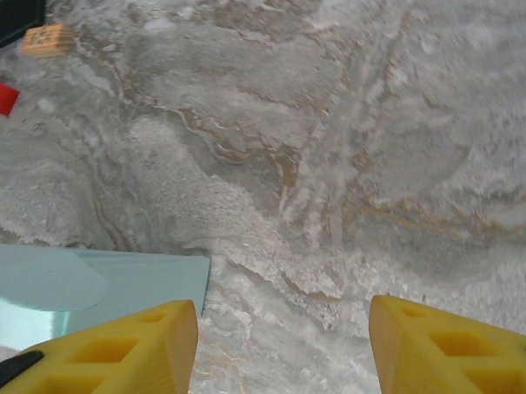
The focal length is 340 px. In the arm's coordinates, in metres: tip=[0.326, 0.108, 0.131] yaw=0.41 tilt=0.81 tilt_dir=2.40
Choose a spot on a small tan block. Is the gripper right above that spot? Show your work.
Small tan block: at (48, 41)
Where the gripper would land: (362, 297)
Gap right in the picture ≈ -0.302 m
Gap up in the picture ≈ 0.260 m
Picture right, in the arm's axes = (cos(yaw), sin(yaw)) = (cos(0.41), sin(0.41)) = (0.917, 0.399)
Picture up, in the arm's axes = (-sin(yaw), cos(yaw)) = (-0.399, 0.917)
Move = gap right · picture right + gap up · picture up = -0.302 · (0.917, 0.399) + 0.260 · (-0.399, 0.917) = (-0.381, 0.118) m
Target = tip + move = (0.326, 0.108) + (-0.381, 0.118) = (-0.055, 0.226) m
Distance to move = √((-0.381)² + 0.118²) = 0.399 m
Lined up (within 0.02 m)? 0.399 ≥ 0.02, so no
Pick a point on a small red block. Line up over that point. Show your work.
Small red block: at (7, 99)
Where the gripper would land: (362, 297)
Gap right in the picture ≈ -0.374 m
Gap up in the picture ≈ 0.214 m
Picture right, in the arm's axes = (cos(yaw), sin(yaw)) = (cos(0.41), sin(0.41)) = (0.917, 0.399)
Picture up, in the arm's axes = (-sin(yaw), cos(yaw)) = (-0.399, 0.917)
Move = gap right · picture right + gap up · picture up = -0.374 · (0.917, 0.399) + 0.214 · (-0.399, 0.917) = (-0.428, 0.047) m
Target = tip + move = (0.326, 0.108) + (-0.428, 0.047) = (-0.102, 0.155) m
Distance to move = √((-0.428)² + 0.047²) = 0.431 m
Lined up to begin with (within 0.02 m)? 0.431 ≥ 0.02, so no
